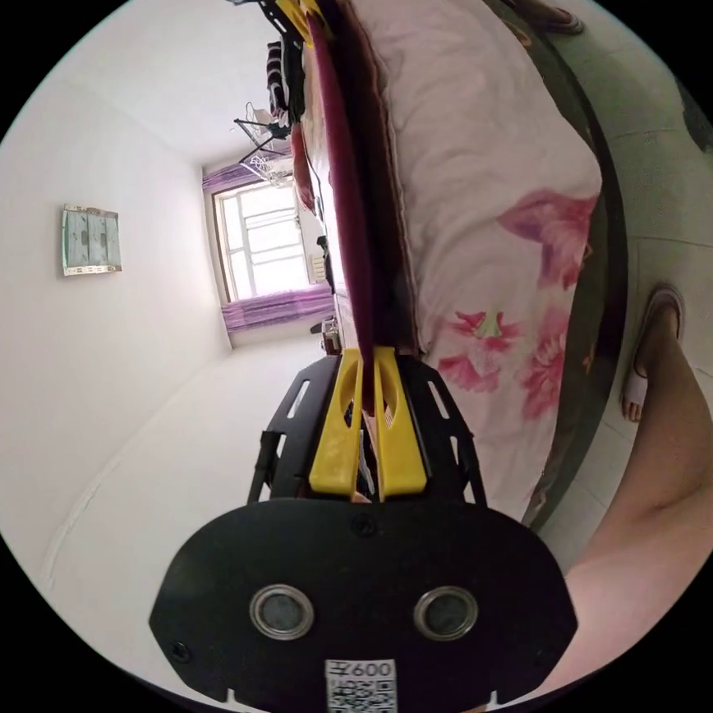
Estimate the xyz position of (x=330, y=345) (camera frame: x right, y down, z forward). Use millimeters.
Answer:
(-440, -189, 3911)

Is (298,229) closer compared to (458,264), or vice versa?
(458,264)

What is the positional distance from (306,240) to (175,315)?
3.76 metres

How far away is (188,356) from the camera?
401.0 cm

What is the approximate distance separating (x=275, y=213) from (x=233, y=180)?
155.3cm

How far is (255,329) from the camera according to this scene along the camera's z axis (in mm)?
5947

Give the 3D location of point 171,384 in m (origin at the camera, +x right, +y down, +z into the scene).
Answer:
(-3.308, 0.525, 3.364)

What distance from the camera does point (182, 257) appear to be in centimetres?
389.0

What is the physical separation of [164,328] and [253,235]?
12.048ft

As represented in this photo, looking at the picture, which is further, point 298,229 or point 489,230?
point 298,229

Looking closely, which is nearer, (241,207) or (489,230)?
(489,230)

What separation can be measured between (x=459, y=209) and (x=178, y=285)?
5.31 metres

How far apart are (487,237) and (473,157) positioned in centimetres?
7.9

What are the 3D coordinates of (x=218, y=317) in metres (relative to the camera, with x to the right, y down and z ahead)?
(-3.618, -1.000, 5.435)

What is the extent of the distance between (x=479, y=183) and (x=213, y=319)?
20.499 feet

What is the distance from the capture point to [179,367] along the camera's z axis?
3.67m

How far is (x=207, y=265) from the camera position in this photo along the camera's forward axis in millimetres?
4938

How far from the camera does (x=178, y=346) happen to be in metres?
3.71

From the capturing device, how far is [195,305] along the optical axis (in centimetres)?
435.4

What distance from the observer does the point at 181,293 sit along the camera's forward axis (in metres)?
3.88

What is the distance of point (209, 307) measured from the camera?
16.377ft
